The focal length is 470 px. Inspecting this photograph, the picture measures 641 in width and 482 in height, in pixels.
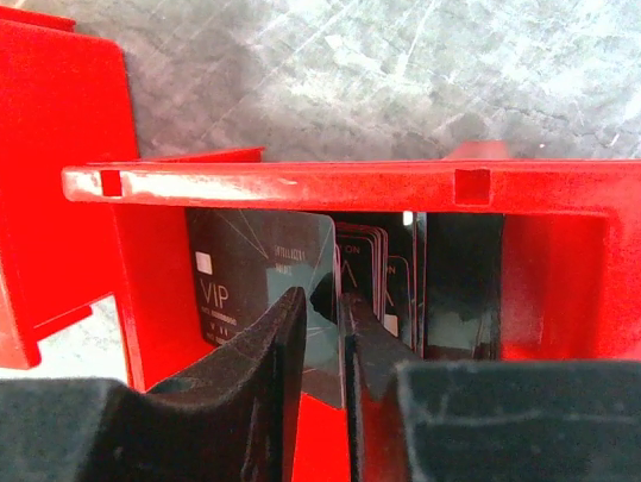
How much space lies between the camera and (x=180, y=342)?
0.182 meters

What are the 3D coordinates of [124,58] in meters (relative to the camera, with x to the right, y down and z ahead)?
(-0.084, -0.078, 0.202)

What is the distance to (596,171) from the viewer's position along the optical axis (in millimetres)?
87

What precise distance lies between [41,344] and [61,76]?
0.549ft

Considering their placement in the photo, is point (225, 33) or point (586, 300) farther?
point (225, 33)

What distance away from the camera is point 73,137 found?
17.1cm

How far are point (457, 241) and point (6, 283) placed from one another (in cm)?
13.8

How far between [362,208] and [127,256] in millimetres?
93

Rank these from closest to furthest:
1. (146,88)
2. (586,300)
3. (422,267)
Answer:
(586,300) < (422,267) < (146,88)

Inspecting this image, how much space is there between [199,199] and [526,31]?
0.116 metres

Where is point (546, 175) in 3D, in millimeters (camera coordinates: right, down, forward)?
(44, -13, 89)

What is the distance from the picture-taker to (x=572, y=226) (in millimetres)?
115

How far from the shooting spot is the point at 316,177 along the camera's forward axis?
4.19 inches

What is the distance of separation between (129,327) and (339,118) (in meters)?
0.106

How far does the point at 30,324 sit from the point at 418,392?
0.154 m

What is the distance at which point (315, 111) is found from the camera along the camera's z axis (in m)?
0.178

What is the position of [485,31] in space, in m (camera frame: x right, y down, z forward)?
(0.055, -0.069, 0.151)

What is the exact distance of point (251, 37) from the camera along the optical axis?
18.0cm

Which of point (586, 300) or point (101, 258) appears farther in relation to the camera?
point (101, 258)

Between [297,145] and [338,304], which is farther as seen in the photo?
[297,145]

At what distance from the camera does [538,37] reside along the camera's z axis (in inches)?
5.76

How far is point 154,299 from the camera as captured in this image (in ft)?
0.556

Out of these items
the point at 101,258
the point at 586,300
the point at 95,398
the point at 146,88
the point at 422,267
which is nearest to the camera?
the point at 95,398
